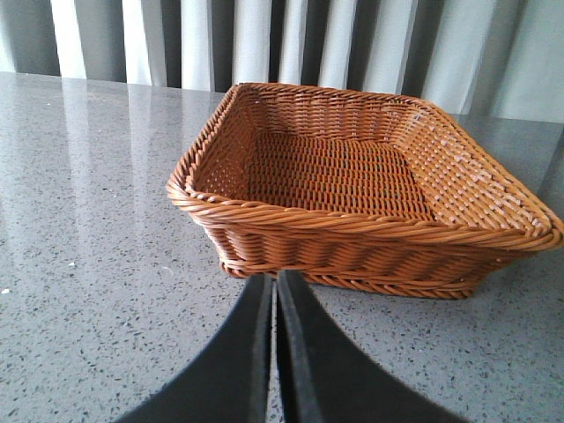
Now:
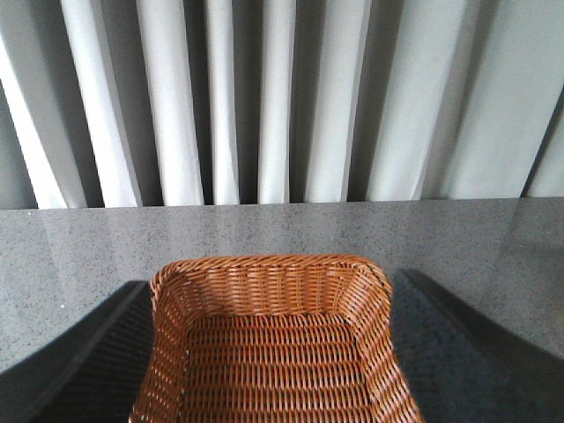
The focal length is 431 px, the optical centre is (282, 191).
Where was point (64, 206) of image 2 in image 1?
[149, 83]
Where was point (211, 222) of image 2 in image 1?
hidden
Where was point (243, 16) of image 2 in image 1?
out of view
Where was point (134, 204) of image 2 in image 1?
[207, 89]
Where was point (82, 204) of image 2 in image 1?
[163, 84]
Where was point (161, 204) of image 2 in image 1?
hidden
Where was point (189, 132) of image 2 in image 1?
[265, 20]
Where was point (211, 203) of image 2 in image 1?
hidden
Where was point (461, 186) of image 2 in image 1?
[509, 106]
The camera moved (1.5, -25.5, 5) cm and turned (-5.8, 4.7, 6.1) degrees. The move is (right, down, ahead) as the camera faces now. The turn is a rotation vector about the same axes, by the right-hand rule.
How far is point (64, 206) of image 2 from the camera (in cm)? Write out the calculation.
Match in image 1: (149, 83)
Lens distortion: small
With the camera's turn undone = (149, 83) rotated by (5.8, -4.7, -6.1) degrees = (91, 49)
Disparity in y = 49 - 206 = -157 px
Pixels from centre = 49 - 191 = -142 px
Depth = (focal length * move down - pixels from centre * move ahead) / disparity = (431 * (-25.5) - (-142) * 5) / (-157) = (-10990.5 - (-710)) / (-157) = -10280.5 / (-157) = 65.5 cm
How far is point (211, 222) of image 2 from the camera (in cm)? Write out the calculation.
Match in image 1: hidden, so can't triangulate
Estimated depth: about 64.3 cm
